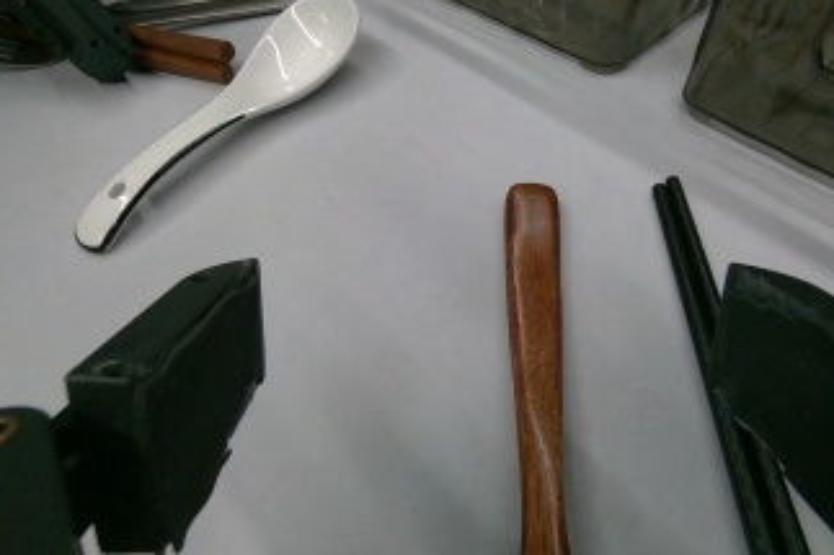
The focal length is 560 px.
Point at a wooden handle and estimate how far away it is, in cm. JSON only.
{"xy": [533, 212], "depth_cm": 16.4}
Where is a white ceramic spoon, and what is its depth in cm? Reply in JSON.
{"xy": [303, 45], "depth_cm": 21.8}
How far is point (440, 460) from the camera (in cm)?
12.8
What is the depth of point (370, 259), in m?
0.167
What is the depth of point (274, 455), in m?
0.132
